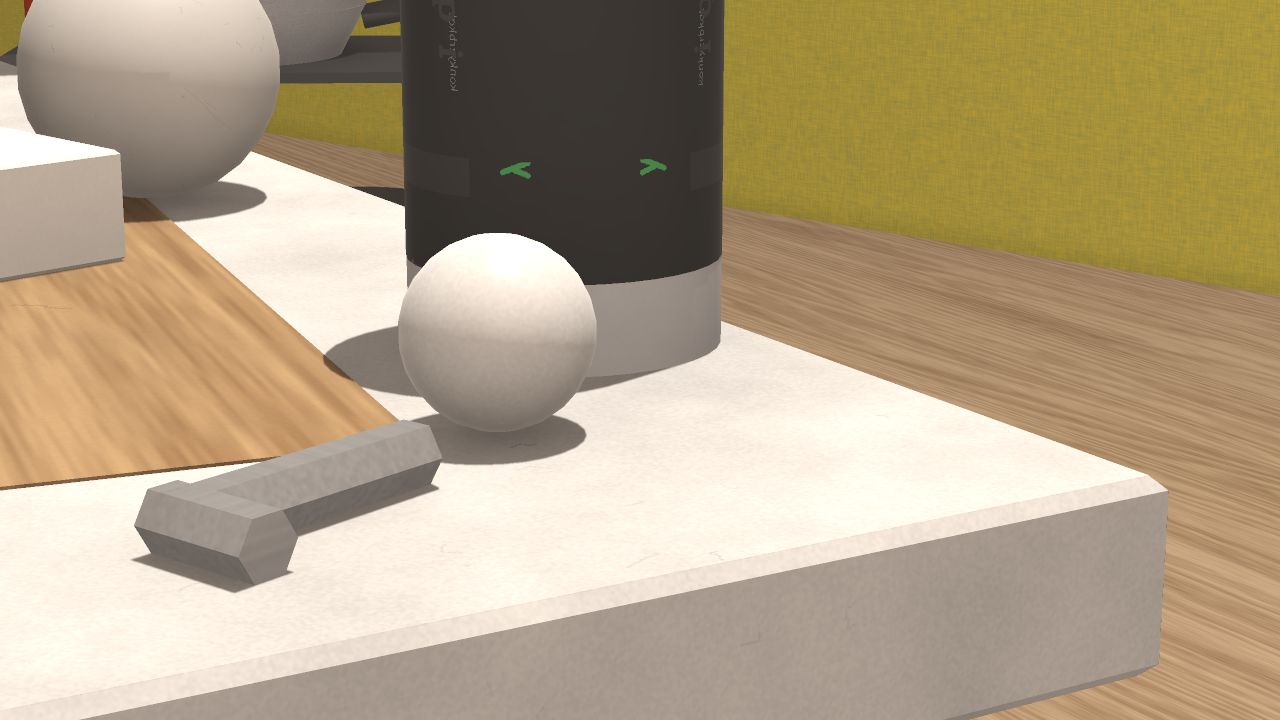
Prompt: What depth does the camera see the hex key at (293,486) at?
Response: ~30.1 cm

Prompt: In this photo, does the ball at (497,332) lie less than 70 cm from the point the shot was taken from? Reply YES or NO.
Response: YES

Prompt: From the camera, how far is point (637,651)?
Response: ~28.6 cm

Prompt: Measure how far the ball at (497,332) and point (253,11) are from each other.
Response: ~20.7 cm

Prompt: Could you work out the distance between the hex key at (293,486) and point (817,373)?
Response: ~10.9 cm

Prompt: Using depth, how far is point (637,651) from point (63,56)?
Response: ~26.3 cm

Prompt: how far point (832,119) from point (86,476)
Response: ~370.5 cm

